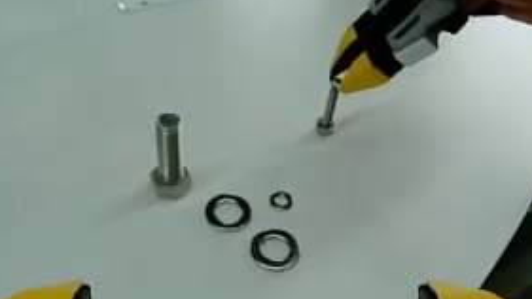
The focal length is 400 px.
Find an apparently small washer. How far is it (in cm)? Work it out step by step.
Position in the image: (284, 237)
Edges: (250, 250), (298, 250)
Apparent span = 298 − 250 = 48 px
Actual span ≈ 3.5 cm
Depth = focal length × actual span ÷ apparent span = 400 × 3.5 ÷ 48 = 29.2 cm
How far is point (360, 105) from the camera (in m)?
0.446
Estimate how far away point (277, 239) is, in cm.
29.0
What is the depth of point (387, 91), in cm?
47.5
